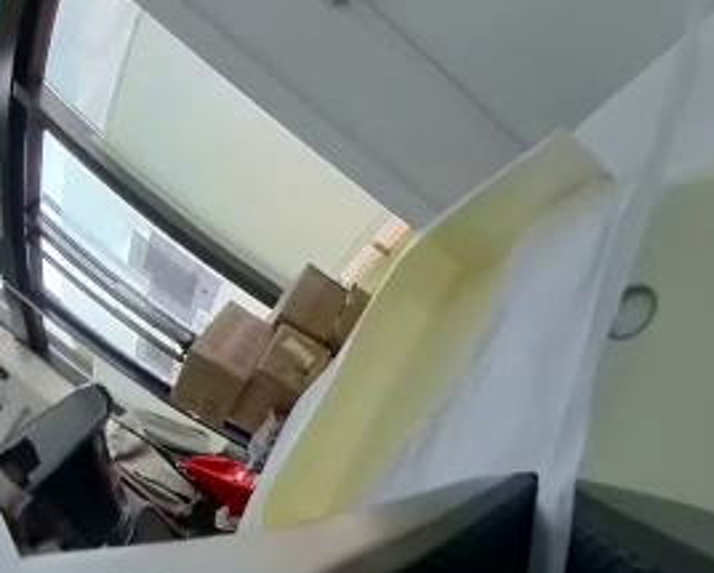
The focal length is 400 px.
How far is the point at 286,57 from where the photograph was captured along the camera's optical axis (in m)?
0.988

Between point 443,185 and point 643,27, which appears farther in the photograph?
point 443,185

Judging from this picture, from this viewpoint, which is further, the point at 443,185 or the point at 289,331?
the point at 289,331

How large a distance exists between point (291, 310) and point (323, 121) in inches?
24.10

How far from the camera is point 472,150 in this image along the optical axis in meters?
0.954

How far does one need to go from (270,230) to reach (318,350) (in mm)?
735

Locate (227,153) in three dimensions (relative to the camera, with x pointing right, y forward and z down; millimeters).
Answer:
(-540, 1696, -521)

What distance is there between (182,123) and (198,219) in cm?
44.6

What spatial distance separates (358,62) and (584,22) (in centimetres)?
53.2

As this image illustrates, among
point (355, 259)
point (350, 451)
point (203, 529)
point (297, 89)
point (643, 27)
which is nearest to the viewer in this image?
point (350, 451)

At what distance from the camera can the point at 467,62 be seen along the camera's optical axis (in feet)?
2.726

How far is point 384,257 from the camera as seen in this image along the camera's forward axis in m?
1.765

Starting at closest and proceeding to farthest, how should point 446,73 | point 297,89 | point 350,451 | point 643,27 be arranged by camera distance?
point 350,451
point 643,27
point 446,73
point 297,89

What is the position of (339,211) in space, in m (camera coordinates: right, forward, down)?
(-0.076, 1.677, -0.296)

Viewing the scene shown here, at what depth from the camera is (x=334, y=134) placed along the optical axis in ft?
3.459

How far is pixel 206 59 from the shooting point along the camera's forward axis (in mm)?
1053

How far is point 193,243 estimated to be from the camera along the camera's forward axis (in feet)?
6.510

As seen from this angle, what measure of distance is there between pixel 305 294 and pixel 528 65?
1.014m

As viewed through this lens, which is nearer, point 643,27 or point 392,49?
point 643,27

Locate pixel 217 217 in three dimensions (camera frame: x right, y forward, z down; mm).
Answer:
(-637, 1929, -302)

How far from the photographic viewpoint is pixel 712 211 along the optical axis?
0.423 ft

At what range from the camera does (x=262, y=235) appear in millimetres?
1904

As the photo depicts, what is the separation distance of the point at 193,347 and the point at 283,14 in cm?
86.2
